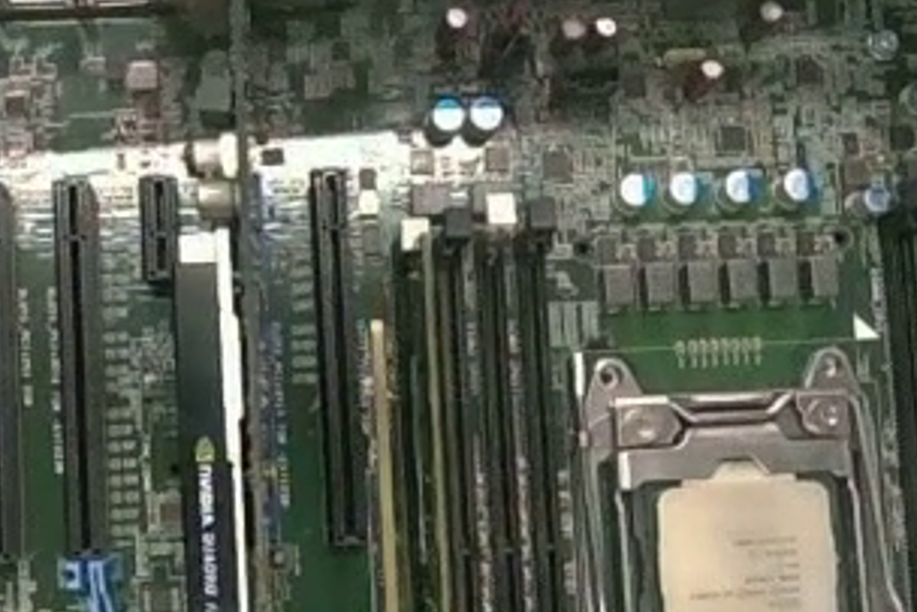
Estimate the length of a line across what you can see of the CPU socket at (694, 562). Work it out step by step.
Real span ≈ 7.7 cm
Edge pixels: (581, 572), (888, 547)
Span in the image = sqrt((888 - 581)^2 + (572 - 547)^2) = 308 px
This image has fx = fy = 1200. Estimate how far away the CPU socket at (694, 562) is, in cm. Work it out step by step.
Depth = focal length * real span / span in the image = 1200 * 7.7 / 308 = 30.0 cm
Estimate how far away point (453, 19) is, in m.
0.287
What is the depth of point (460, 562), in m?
0.287
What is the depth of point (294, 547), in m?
0.288
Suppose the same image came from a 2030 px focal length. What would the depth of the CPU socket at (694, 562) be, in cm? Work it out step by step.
Depth = focal length * real span / span in the image = 2030 * 7.7 / 308 = 50.8 cm
